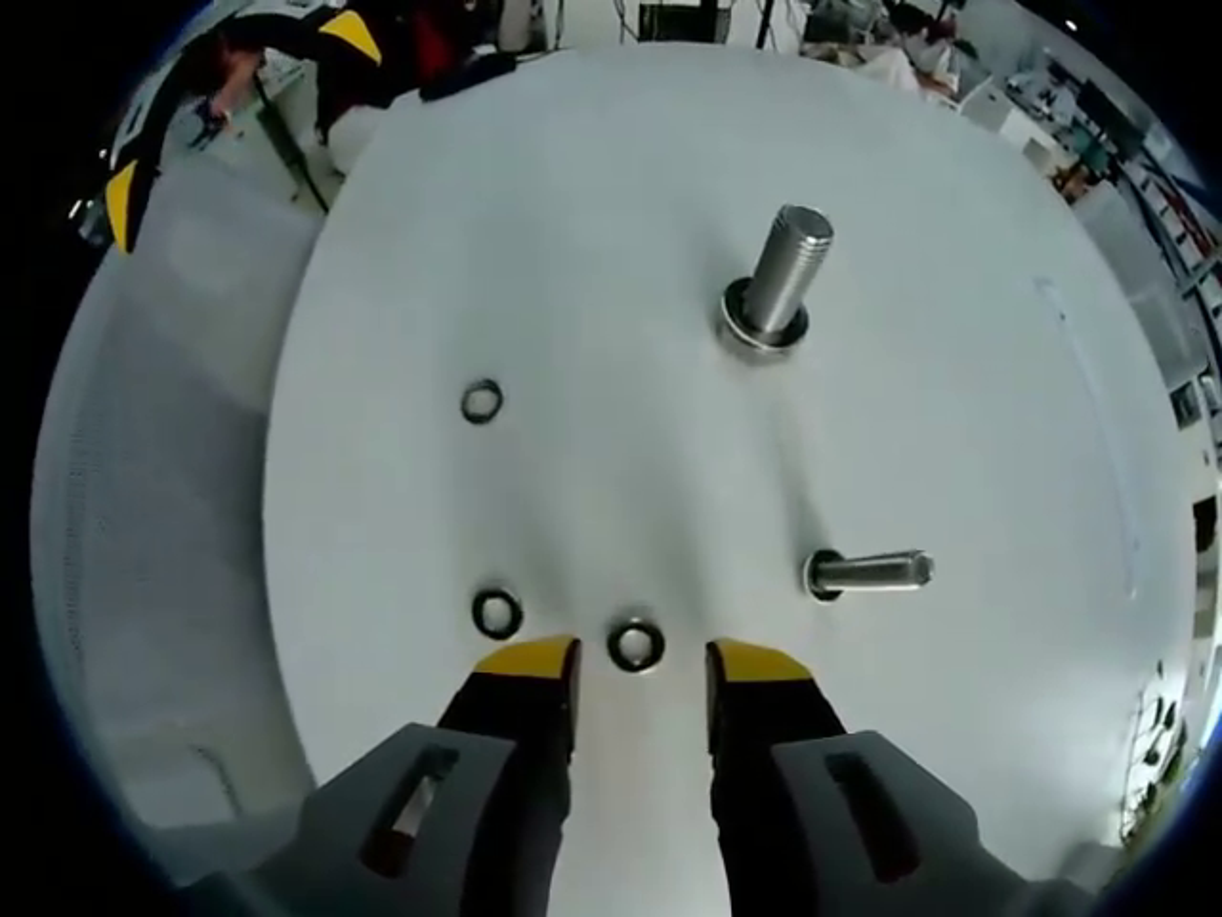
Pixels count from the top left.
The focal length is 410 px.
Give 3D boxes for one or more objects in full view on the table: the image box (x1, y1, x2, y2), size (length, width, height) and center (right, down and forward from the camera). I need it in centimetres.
- silver metal bolt: [802, 550, 934, 602], [1.7, 1.2, 5.8], [7.1, 3.3, 9.8] cm
- silver metal bolt: [722, 204, 834, 357], [3.3, 2.5, 6.4], [5.4, -5.6, 12.3] cm

